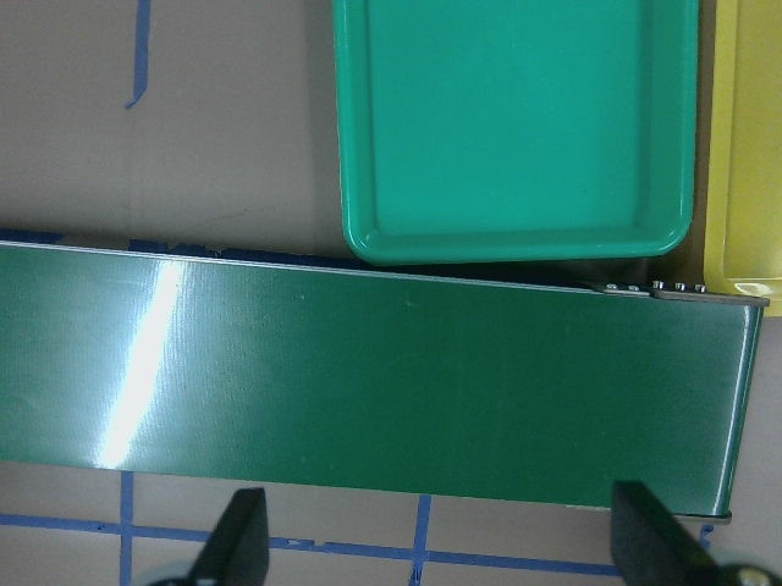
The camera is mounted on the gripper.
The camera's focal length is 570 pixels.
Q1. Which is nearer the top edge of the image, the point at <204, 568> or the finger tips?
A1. The finger tips are nearer the top of the image than the point at <204, 568>.

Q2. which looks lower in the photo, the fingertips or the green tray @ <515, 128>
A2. The fingertips are lower in the photo.

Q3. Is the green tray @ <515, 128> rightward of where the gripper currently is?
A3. yes

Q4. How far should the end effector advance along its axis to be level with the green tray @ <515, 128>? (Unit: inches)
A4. Roughly 11 inches ahead of the tips.

